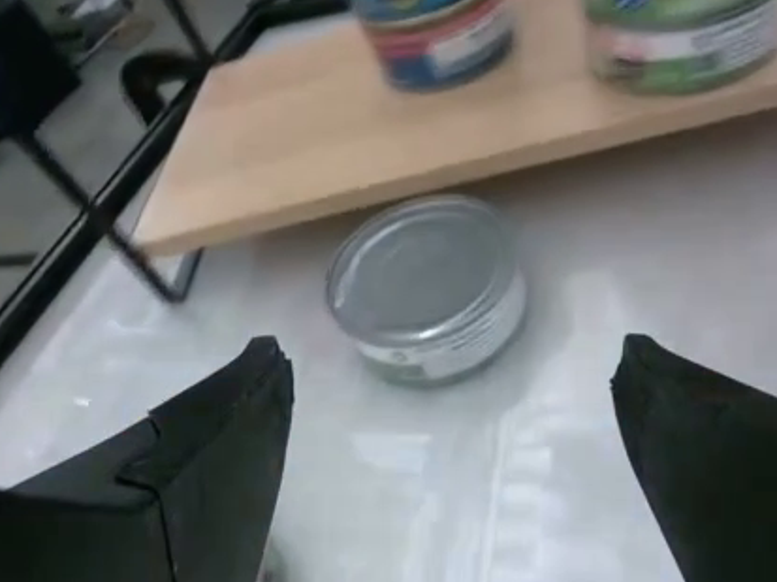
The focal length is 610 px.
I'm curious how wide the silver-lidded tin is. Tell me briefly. Around 80 mm, I'd say.
